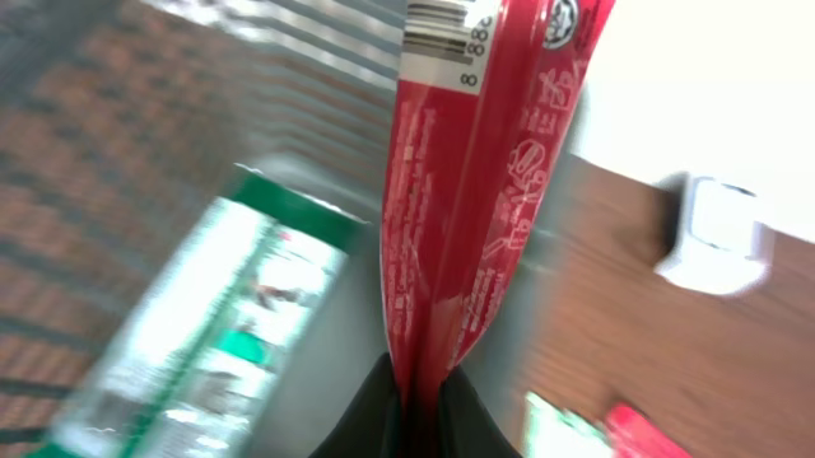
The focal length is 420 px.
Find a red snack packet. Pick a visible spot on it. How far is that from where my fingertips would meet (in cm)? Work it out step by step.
Where the fingertips would meet: pixel (406, 375), depth ≈ 9.5 cm
Red snack packet: pixel (488, 90), depth ≈ 6.8 cm
Ahead = object depth − fingertip depth = 6.8 − 9.5 = -2.7 cm
Right of the fingertips ≈ 1.4 cm
Down from the fingertips ≈ -5.6 cm
Distance = √(ahead² + right² + down²) = √((-2.7)² + 1.4² + (-5.6)²) = 6.4 cm
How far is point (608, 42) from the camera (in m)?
0.43
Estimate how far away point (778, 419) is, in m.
0.48
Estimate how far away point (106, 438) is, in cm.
32.9
